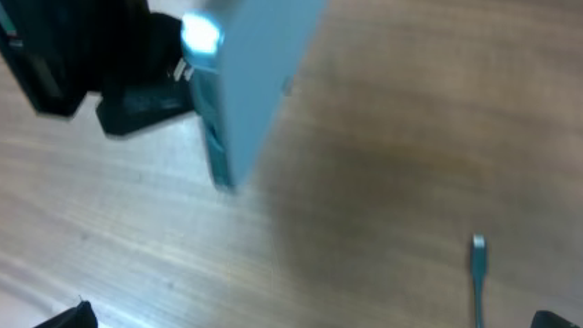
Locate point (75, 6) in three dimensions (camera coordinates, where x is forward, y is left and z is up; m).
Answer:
(0.162, 0.077, 0.056)

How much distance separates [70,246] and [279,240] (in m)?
0.214

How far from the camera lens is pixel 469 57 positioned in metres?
0.383

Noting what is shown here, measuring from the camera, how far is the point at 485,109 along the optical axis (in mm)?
374

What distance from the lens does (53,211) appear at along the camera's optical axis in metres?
0.460

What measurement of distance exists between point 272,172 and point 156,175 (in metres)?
0.116

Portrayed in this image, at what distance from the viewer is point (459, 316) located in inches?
14.16

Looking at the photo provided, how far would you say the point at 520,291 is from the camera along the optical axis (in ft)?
1.152

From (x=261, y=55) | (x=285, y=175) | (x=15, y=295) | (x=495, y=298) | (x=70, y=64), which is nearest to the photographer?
(x=261, y=55)

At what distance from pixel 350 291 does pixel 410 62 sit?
0.208 m

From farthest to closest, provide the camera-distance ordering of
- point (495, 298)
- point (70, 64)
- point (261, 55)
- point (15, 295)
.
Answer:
point (15, 295) → point (495, 298) → point (70, 64) → point (261, 55)

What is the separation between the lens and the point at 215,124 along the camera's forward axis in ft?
0.412

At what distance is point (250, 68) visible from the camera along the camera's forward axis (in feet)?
0.430

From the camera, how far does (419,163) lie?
38.2 centimetres

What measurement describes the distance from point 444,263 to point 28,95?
318 millimetres

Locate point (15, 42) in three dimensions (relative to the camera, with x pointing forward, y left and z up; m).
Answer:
(0.157, 0.094, 0.042)

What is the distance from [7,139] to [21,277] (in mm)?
145

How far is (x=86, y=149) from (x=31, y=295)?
156 mm

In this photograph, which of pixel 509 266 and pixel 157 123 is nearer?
pixel 157 123

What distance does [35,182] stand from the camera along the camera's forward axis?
46.9cm

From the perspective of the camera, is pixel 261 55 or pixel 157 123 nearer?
pixel 261 55

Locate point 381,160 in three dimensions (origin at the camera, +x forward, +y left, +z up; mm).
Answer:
(390, -79, 3)

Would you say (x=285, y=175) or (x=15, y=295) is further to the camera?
(x=15, y=295)
